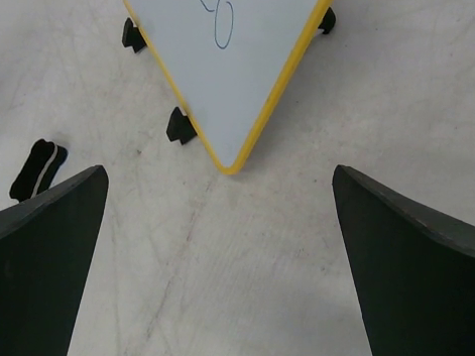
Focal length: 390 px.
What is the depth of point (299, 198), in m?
0.292
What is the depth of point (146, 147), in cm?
38.6
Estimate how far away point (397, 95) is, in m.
0.290
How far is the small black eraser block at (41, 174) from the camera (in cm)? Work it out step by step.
Real span ~ 3.7 cm
Endpoints: (23, 165), (52, 180)
Span in the image = sqrt((52 - 23)**2 + (180 - 165)**2) = 33 px
Depth = focal length * real span / span in the image = 390 * 3.7 / 33 = 43.7 cm
